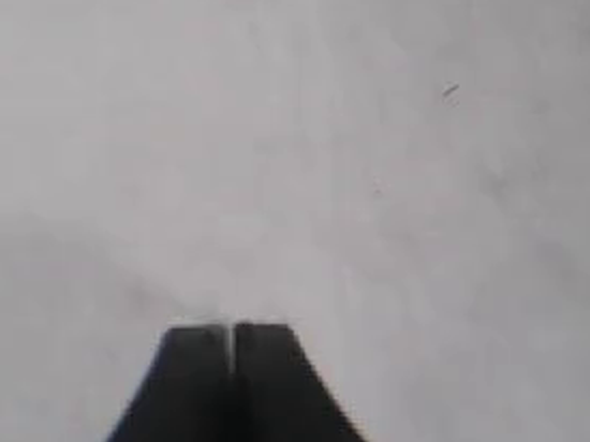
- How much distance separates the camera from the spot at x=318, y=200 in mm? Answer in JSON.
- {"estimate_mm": 231}
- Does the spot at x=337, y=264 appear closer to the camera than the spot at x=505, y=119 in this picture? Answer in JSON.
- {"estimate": true}
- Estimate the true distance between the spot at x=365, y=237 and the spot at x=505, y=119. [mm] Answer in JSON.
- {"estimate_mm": 56}
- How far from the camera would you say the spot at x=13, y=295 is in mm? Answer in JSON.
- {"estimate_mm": 196}
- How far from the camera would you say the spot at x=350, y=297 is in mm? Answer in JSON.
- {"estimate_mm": 223}
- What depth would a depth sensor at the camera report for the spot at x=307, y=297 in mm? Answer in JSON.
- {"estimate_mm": 220}
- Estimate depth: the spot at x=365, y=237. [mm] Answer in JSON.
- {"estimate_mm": 231}
